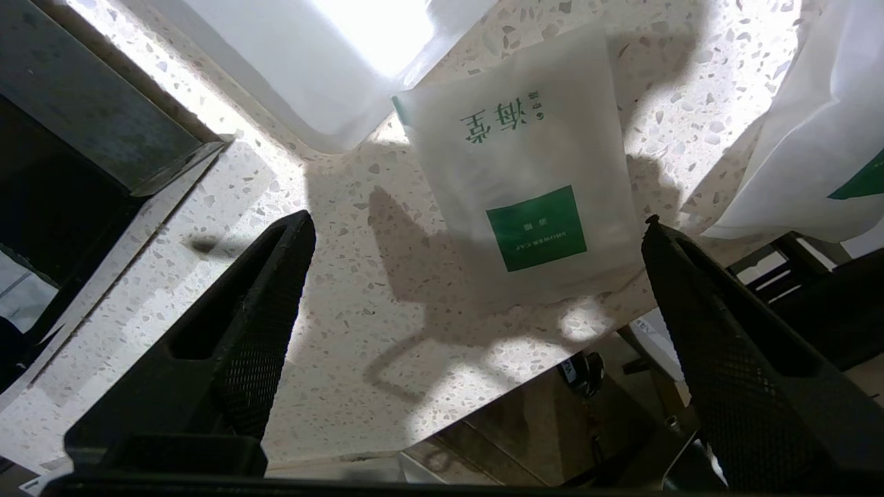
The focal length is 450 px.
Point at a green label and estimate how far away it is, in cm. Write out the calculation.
Location: (539, 230)
Edges: (498, 242), (579, 218)
Size in the image = √((579 - 498)² + (242 - 218)²) = 84 px
Physical size ≈ 2.9 cm
Distance from the camera = focal length × physical size / size in the image = 450 × 2.9 / 84 = 15.5 cm
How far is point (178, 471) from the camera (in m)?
0.062
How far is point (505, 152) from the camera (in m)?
0.143
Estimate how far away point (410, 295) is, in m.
0.195
